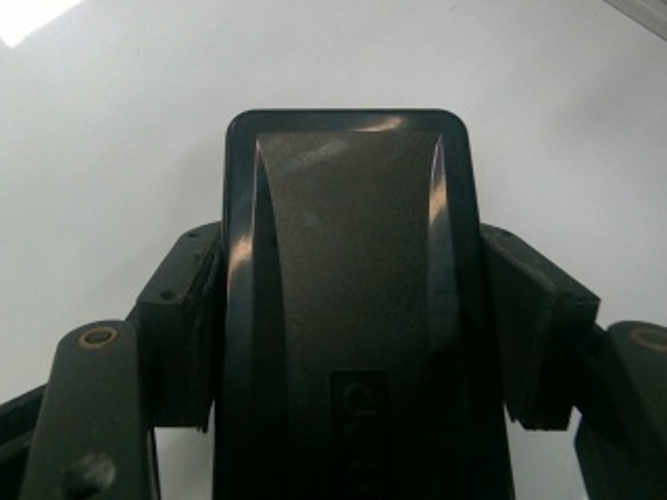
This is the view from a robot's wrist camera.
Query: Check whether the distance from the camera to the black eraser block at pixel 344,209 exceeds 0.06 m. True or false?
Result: true
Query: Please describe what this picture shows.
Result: A dark, rounded-cornered object with a smooth, glossy border and embossed lettering is positioned between the two black fingers of a gripper, above a pale surface.
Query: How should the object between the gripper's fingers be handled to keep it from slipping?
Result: Keep steady, even pressure on both of its sides and move it smoothly.
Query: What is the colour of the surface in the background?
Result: Whitish grey
